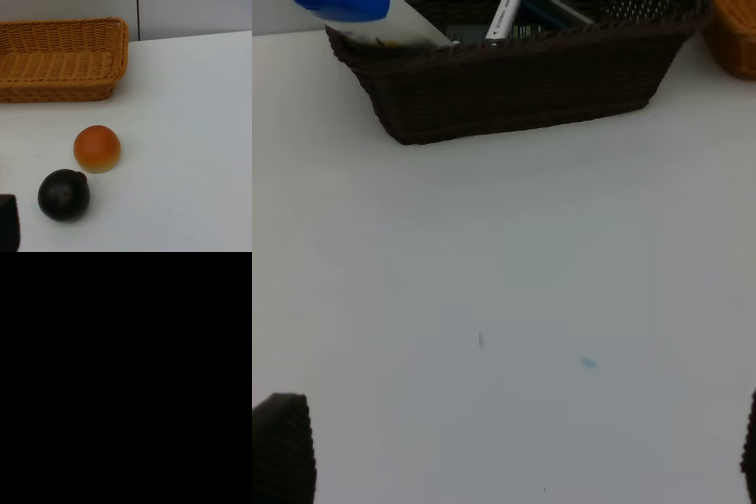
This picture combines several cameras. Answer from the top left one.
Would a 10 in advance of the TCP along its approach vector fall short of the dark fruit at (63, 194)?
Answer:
No.
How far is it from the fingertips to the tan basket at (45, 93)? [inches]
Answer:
17.2
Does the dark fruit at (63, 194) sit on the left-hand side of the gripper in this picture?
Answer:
Yes.
